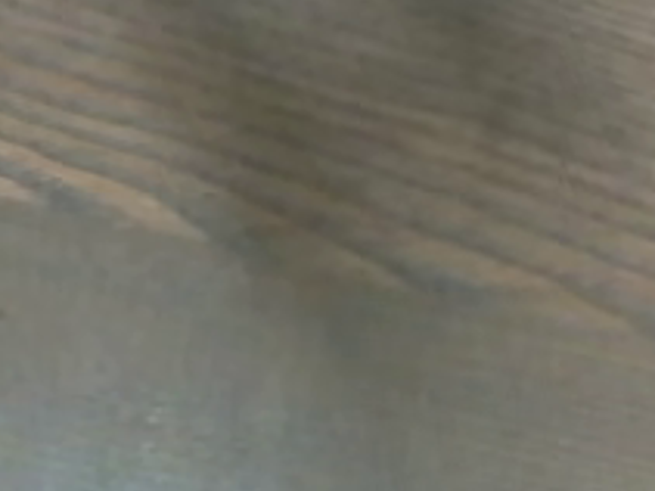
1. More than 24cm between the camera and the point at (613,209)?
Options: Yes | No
Yes
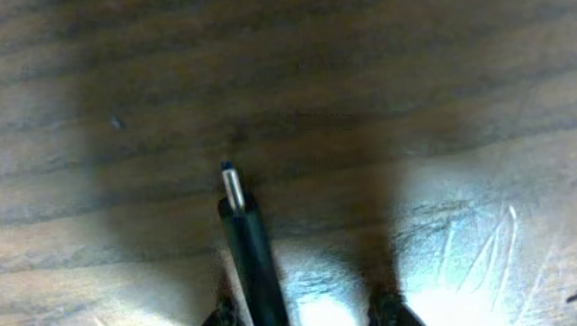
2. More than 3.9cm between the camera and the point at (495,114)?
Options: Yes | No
Yes
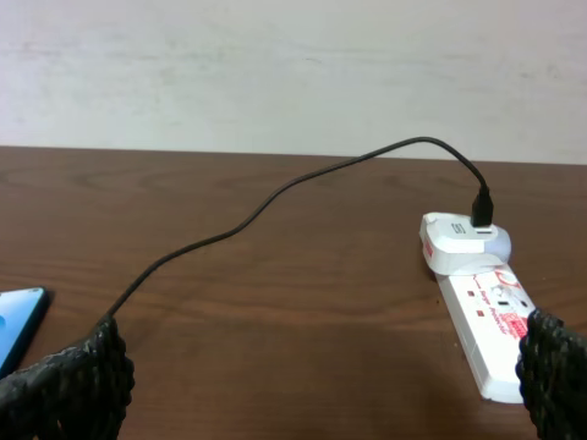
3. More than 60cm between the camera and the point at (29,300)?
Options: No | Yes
No
